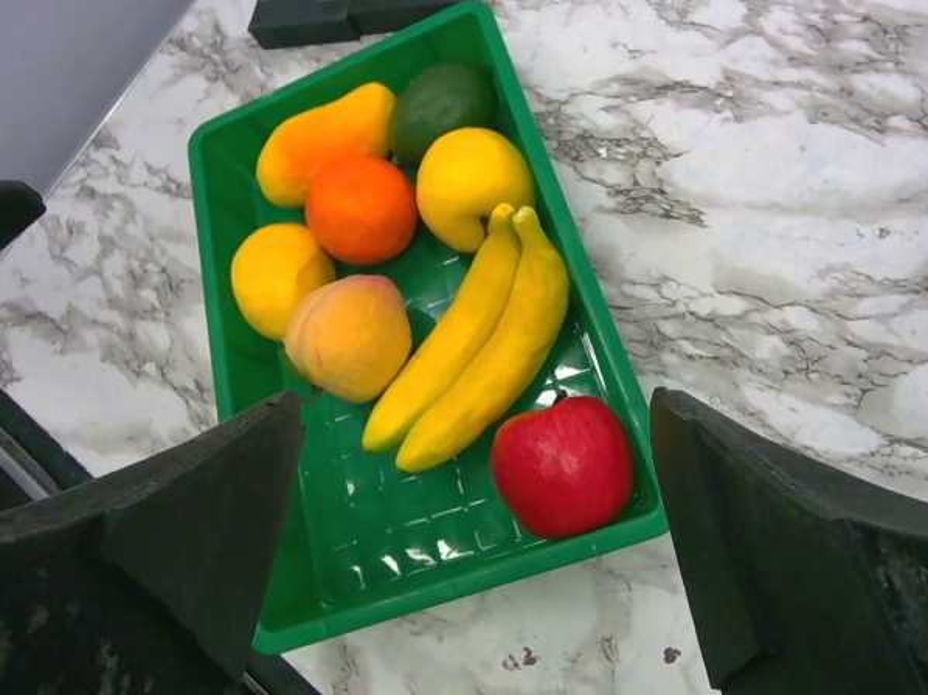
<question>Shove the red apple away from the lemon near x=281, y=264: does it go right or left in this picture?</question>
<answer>Right</answer>
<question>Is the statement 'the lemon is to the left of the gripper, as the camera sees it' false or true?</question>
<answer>True</answer>
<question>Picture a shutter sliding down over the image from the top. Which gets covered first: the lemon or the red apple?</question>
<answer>The lemon</answer>
